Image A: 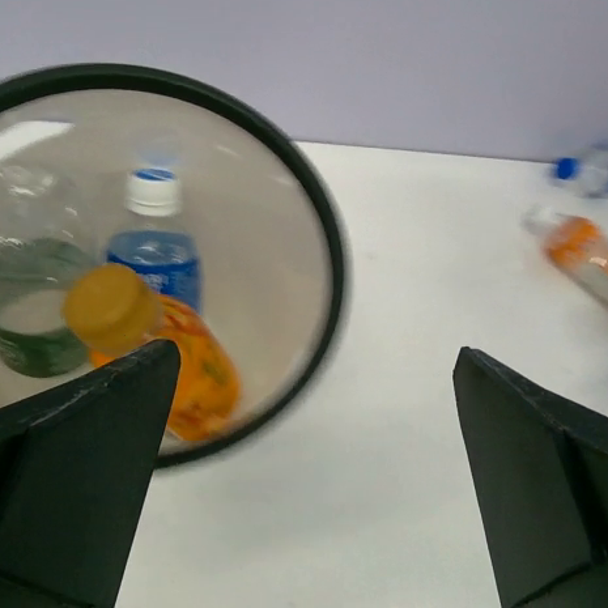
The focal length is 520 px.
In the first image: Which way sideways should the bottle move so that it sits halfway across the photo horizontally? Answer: left
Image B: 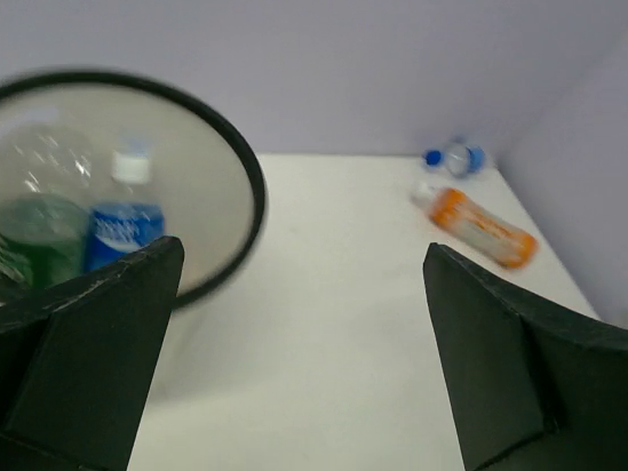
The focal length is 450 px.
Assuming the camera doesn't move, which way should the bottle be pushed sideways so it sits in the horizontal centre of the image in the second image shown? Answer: right
